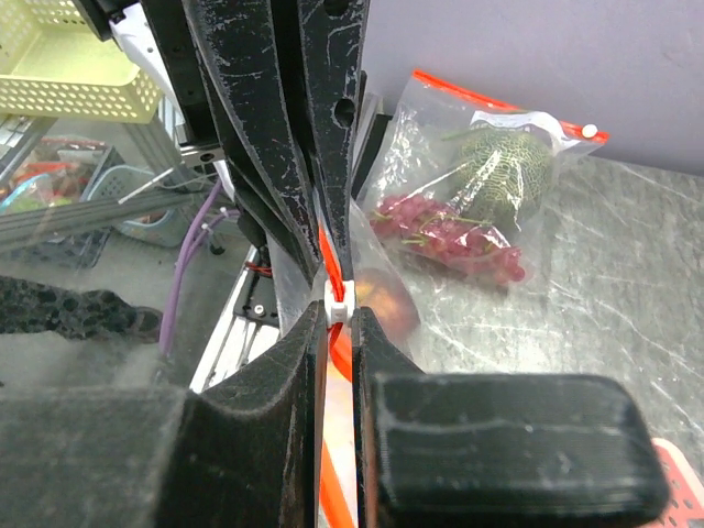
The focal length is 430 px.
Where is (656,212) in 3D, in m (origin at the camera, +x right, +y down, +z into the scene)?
(0.395, -0.064, 0.571)

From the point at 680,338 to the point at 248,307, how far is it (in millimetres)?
498

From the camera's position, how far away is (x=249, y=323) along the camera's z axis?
0.50m

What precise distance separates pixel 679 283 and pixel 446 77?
40.0 cm

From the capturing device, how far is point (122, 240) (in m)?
1.48

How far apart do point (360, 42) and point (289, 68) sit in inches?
0.94

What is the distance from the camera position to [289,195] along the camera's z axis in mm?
147

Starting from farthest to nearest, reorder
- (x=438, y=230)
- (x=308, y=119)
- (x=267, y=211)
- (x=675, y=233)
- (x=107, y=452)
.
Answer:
(x=675, y=233), (x=438, y=230), (x=267, y=211), (x=308, y=119), (x=107, y=452)

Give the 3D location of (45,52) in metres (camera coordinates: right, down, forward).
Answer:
(-0.531, -0.352, 0.722)

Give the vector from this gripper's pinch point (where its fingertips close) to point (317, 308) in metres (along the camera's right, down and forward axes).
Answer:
(-0.010, -0.002, -0.013)

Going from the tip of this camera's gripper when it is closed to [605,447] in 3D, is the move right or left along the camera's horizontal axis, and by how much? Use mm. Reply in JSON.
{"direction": "right", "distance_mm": 21}

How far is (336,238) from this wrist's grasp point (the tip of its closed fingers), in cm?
2.7

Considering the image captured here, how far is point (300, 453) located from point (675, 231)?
651 millimetres

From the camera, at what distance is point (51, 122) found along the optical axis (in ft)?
2.24

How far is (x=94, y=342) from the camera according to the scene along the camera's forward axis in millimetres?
1289

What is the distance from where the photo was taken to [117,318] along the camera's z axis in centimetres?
123.9

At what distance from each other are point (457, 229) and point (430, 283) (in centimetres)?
8.2

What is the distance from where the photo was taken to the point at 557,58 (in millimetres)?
538

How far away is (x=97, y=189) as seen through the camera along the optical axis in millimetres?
1353

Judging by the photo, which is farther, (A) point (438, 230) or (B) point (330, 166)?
(A) point (438, 230)

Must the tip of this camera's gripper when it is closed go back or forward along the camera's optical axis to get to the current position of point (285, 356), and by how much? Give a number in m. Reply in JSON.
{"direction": "back", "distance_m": 0.054}

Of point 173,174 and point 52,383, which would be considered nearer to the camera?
point 173,174

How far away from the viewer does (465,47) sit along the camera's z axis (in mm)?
558

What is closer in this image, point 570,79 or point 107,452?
point 107,452

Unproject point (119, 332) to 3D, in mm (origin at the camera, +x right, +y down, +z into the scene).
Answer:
(-697, 208, 1241)

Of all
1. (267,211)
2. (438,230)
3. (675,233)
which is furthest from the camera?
(675,233)

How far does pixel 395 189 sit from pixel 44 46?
67.4 cm
